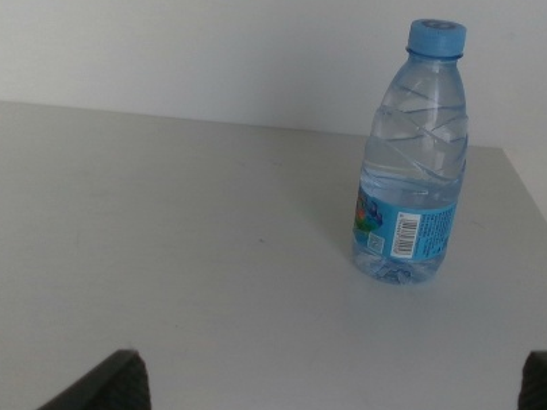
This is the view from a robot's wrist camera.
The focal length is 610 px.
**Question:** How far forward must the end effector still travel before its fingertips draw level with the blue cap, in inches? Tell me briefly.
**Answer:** Roughly 10.2 in ahead of the tips.

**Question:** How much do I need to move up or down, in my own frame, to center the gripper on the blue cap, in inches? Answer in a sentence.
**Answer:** Shift 2.0 in up to line up.

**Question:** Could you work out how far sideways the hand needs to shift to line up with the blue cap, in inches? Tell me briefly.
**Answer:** 2.6 in to the right, approximately.

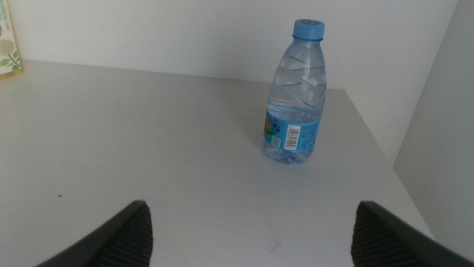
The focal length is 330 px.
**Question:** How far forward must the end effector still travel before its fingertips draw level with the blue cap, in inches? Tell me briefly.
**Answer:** Roughly 10.2 in ahead of the tips.

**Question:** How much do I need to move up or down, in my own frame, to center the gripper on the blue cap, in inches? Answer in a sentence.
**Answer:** Shift 2.0 in up to line up.

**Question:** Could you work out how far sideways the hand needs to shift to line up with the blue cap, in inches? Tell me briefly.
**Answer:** 2.6 in to the right, approximately.

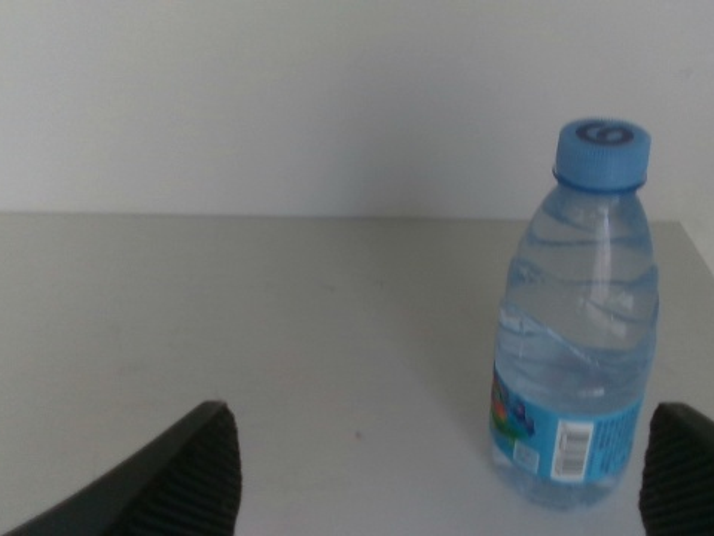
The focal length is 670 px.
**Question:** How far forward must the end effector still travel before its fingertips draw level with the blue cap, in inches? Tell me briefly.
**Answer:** Roughly 5.5 in ahead of the tips.

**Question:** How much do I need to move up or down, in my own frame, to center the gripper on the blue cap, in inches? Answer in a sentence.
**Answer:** Shift 1.1 in up to line up.

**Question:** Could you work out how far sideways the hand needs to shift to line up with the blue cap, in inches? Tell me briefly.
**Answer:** 2.4 in to the right, approximately.

